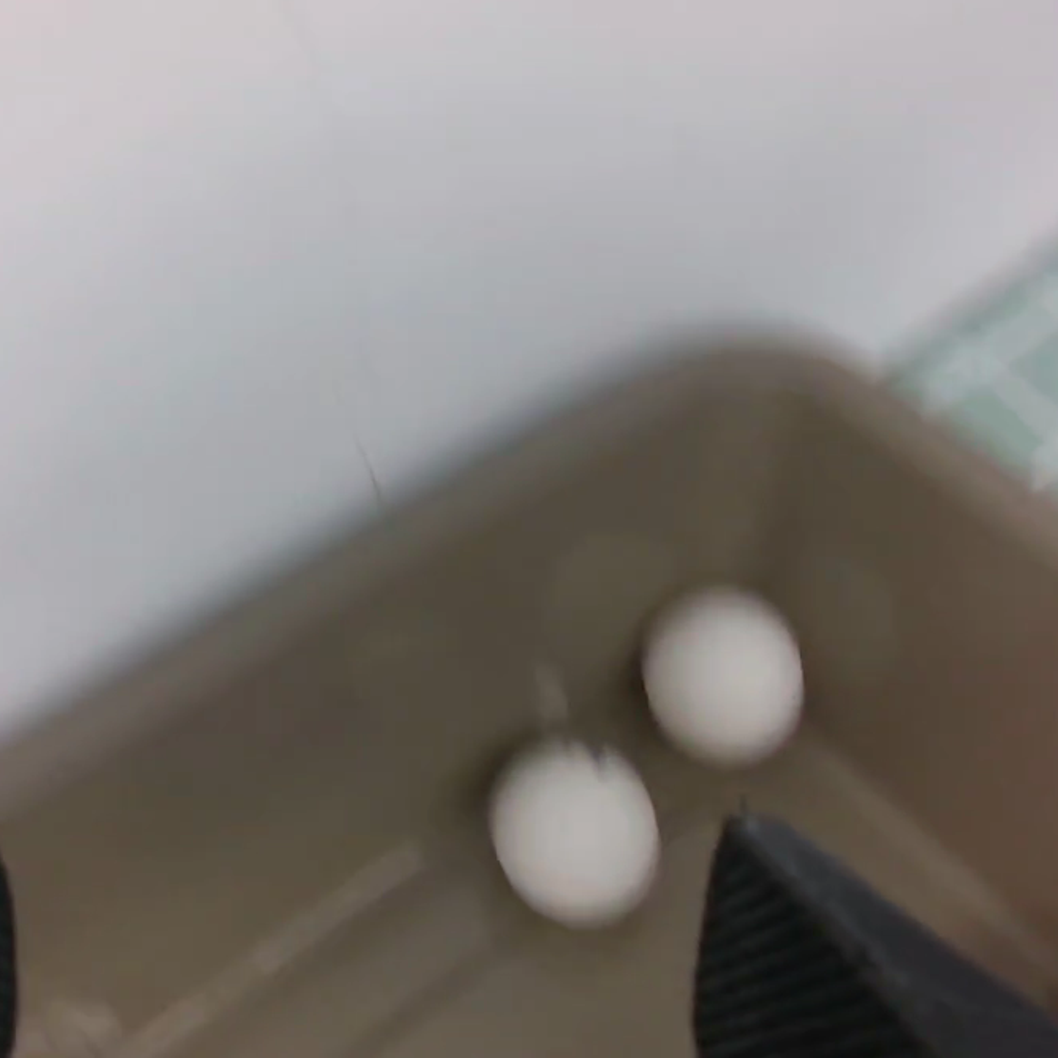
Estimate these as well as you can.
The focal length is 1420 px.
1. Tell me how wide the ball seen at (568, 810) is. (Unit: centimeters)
4.0 centimetres.
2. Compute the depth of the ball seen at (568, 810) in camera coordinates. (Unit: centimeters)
33.4 centimetres.
